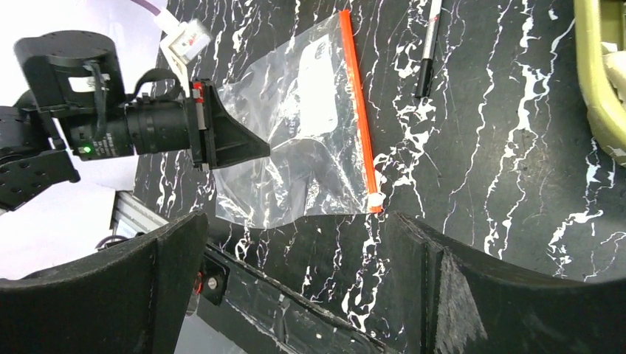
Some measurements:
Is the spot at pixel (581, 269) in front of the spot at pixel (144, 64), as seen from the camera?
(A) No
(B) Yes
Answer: B
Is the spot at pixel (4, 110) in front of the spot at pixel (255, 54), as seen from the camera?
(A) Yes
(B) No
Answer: A
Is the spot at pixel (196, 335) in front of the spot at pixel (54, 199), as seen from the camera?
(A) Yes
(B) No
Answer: A
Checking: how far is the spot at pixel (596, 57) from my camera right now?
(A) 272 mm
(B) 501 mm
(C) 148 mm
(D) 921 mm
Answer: C
